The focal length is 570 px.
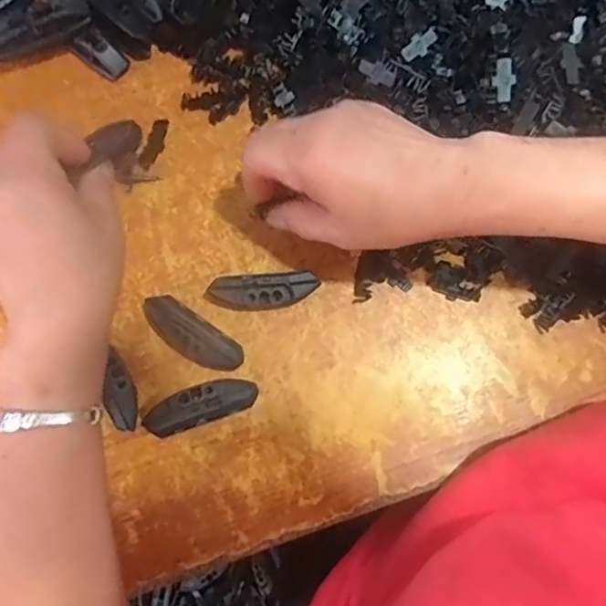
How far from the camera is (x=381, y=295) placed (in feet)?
1.257

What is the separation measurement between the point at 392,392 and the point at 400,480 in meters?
0.055

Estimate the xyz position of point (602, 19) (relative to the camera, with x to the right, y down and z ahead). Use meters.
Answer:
(0.190, -0.179, 0.362)

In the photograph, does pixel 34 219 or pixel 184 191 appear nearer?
pixel 34 219

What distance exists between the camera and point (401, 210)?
29.4 centimetres

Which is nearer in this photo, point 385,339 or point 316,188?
point 316,188

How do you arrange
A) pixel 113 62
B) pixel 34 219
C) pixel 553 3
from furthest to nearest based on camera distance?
pixel 113 62 > pixel 553 3 > pixel 34 219

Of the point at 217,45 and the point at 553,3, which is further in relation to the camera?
the point at 217,45

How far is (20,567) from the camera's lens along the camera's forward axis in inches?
10.40

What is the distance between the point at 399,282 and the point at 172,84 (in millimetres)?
217

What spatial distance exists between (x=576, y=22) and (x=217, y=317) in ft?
0.999

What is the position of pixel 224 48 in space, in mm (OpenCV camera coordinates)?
(-55, -181, 407)

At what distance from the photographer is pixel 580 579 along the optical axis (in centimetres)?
23.7

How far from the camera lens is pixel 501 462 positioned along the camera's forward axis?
341mm

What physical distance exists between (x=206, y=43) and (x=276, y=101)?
0.214 ft

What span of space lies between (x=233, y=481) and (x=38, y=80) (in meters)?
0.315

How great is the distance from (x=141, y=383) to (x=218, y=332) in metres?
0.060

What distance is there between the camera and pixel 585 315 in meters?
0.379

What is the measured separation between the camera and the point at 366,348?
377mm

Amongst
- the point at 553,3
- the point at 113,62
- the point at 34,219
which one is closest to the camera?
the point at 34,219

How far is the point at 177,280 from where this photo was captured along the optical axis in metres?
0.386

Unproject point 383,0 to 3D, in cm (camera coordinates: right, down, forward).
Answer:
(5.3, -20.0, 37.8)

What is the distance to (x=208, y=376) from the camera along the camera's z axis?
1.215ft
